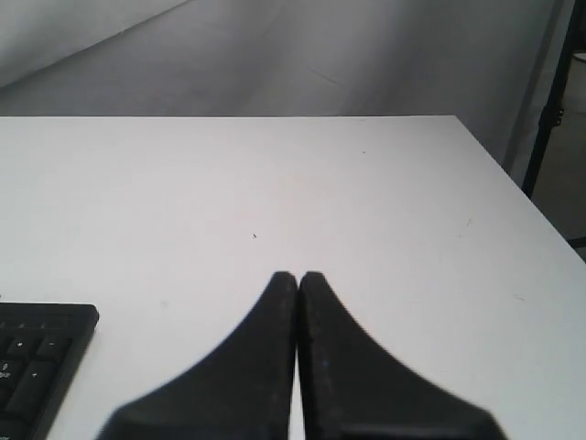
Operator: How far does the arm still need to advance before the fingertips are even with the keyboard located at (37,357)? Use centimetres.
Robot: 12.9
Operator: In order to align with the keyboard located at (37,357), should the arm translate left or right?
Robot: left
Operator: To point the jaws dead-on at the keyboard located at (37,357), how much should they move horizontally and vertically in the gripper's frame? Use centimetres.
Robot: 15.6 to the left; 11.3 down
